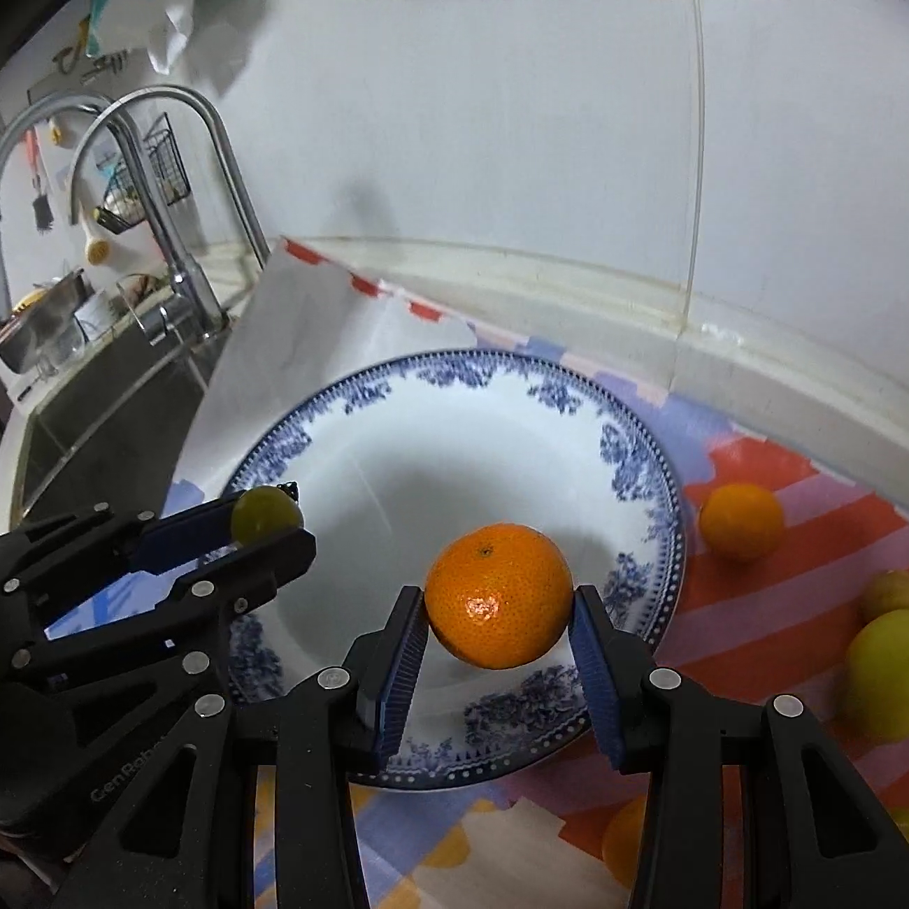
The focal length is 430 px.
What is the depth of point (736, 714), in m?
0.07
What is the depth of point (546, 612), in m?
0.11
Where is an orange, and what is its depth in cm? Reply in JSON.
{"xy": [500, 585], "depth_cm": 10.7}
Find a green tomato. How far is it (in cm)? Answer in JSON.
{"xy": [264, 509], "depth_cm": 13.7}
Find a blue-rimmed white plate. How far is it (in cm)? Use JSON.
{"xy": [423, 449], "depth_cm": 21.1}
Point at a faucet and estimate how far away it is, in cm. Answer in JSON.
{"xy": [186, 275], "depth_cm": 34.9}
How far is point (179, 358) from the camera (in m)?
0.41
